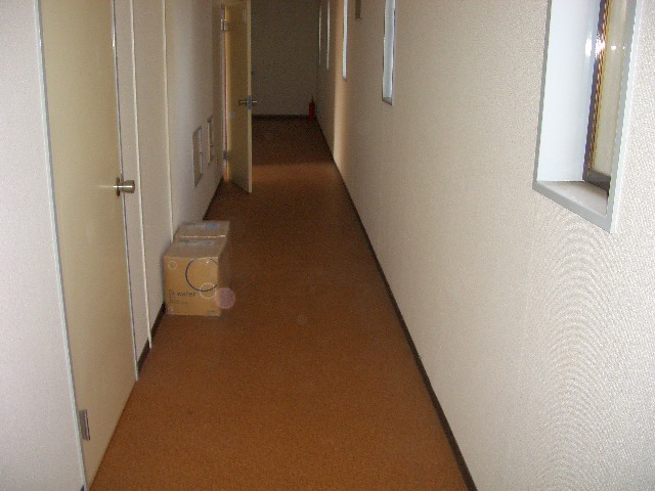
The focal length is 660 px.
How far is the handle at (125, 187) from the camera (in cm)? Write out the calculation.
Endpoints: (114, 186), (135, 186)
Actual size ≈ 8.8 cm
Apparent size = 135 - 114 = 21 px
Distance = focal length * actual size / apparent size = 660 * 8.8 / 21 = 276.6 cm
